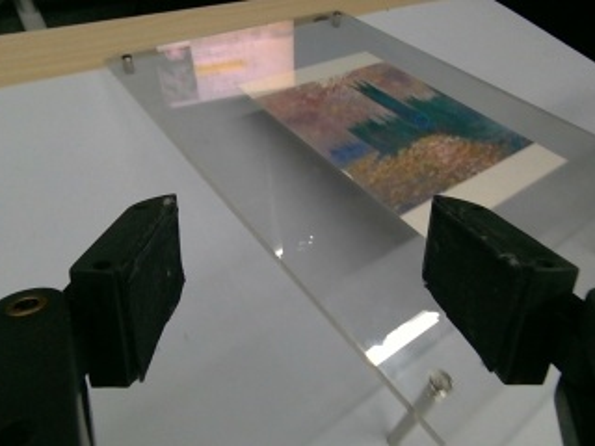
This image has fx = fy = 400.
The distance from the camera to pixel (x=385, y=363) comes out to 21.6 centimetres.
From the viewpoint of this photo, pixel (x=203, y=116) is 30.1 centimetres away.
Comparing pixel (x=52, y=73) with pixel (x=484, y=376), the object at greater depth is pixel (x=52, y=73).
The range from the camera to pixel (x=194, y=164) is 27.1 centimetres.
The nearer to the camera, of pixel (x=391, y=125) and pixel (x=499, y=67), is pixel (x=391, y=125).
The 3D distance between pixel (x=484, y=376) and pixel (x=391, y=125) comes to 16.0 centimetres.
distance from pixel (x=203, y=116) to pixel (x=385, y=363) is roughly 21.3 centimetres
